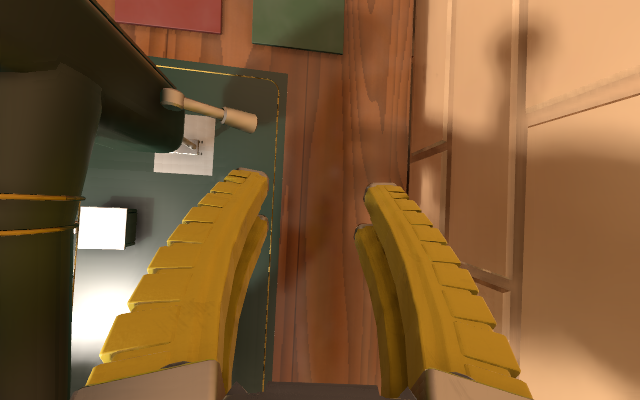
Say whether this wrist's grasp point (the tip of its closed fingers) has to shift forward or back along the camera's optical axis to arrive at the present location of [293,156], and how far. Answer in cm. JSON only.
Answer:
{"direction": "forward", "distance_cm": 8.9}

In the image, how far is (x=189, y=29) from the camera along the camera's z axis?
0.22m

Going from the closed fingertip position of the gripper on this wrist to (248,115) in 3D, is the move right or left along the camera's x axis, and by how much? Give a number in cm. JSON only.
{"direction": "left", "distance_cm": 3.9}

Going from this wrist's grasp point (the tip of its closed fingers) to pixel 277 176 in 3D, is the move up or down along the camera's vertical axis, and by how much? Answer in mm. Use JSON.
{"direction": "up", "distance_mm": 30}

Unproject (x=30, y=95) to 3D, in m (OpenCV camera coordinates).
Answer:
(-0.079, -0.029, 0.066)

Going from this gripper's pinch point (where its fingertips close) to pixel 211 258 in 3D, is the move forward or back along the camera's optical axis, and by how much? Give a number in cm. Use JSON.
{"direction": "back", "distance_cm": 6.9}

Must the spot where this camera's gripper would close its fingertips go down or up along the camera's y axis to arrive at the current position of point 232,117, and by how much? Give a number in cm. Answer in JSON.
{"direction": "up", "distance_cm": 5.4}

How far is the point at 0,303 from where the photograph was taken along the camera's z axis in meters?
0.07

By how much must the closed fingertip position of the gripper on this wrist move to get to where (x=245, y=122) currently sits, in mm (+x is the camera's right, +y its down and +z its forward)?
(-40, -52, -7)

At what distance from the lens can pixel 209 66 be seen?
0.23 m

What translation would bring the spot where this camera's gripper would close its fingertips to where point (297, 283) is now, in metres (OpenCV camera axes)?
(-0.019, 0.074, 0.088)

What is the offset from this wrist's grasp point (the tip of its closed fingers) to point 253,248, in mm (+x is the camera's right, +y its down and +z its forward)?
(-32, 18, -20)

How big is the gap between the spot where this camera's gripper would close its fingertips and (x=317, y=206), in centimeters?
9.2

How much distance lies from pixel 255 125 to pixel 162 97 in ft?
0.15

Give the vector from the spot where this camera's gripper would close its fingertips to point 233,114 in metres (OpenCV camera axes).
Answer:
(-0.045, -0.055, -0.012)

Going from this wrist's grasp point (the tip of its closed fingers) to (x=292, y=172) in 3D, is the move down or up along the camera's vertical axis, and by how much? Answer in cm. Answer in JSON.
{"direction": "up", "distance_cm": 3.4}

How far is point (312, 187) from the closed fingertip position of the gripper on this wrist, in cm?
9.4

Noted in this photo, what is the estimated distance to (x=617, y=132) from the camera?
132 millimetres
